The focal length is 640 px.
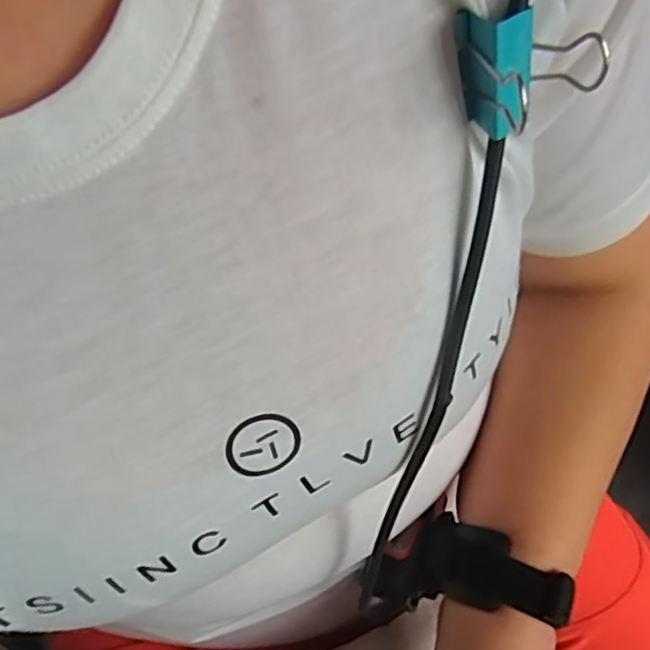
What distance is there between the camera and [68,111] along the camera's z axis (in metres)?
0.152

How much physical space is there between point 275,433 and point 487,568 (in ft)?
0.519

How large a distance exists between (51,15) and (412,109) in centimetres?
9.8

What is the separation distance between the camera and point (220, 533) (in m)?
0.217

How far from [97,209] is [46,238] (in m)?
0.015

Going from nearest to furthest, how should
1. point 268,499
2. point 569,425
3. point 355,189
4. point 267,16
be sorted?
1. point 267,16
2. point 355,189
3. point 268,499
4. point 569,425

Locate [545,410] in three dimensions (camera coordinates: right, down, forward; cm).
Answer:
(10.7, 4.1, 31.4)

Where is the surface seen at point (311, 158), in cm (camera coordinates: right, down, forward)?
(-0.4, -4.6, 17.8)

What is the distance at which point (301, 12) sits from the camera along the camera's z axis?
163 mm

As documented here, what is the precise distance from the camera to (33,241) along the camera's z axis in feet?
0.542

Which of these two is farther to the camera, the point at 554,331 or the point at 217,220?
the point at 554,331

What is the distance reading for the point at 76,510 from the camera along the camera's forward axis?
19.5cm

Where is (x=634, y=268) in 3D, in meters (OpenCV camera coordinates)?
(0.151, -0.027, 0.317)

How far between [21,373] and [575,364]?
0.810 ft

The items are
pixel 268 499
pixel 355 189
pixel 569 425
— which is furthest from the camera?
pixel 569 425

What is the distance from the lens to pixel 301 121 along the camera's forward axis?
173 millimetres

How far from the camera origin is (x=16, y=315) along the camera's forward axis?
170mm

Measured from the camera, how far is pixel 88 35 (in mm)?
155

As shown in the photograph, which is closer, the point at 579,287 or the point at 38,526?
the point at 38,526

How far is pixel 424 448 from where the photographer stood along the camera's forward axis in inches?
9.51

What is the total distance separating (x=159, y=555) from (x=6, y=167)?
5.15 inches

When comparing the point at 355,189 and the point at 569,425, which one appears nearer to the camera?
the point at 355,189

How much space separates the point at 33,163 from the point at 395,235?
10.2 centimetres
